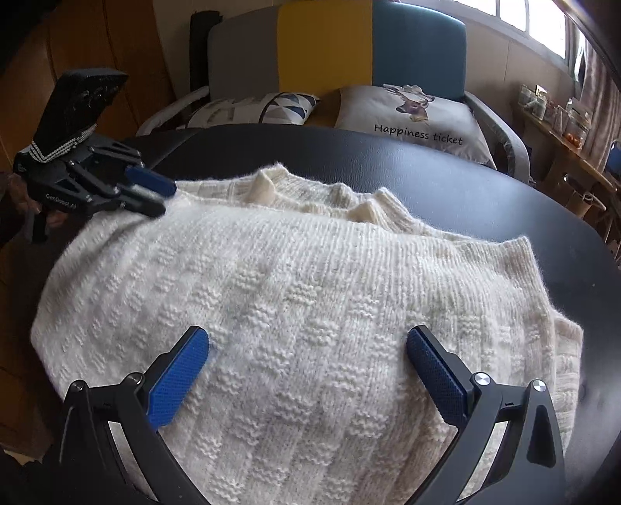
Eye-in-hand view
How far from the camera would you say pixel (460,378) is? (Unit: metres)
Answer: 0.064
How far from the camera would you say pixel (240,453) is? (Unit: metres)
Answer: 0.078
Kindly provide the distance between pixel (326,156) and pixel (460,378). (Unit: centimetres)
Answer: 26.3
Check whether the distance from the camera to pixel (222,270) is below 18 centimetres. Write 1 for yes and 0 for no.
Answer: 1
